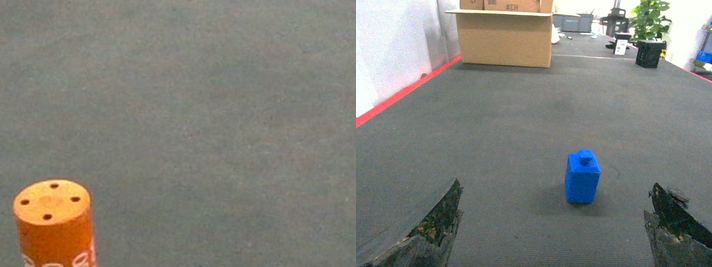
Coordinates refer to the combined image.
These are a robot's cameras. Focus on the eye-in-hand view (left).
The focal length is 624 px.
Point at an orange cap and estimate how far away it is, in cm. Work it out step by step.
Position in the image: (56, 250)
Edges: (24, 257), (95, 245)
Size in the image = sqrt((95 - 24)^2 + (257 - 245)^2) = 72 px
Actual size ≈ 4.3 cm
Distance = focal length * actual size / size in the image = 624 * 4.3 / 72 = 37.3 cm
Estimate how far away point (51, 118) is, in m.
0.64
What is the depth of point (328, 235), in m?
0.48
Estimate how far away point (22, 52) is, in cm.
80.7
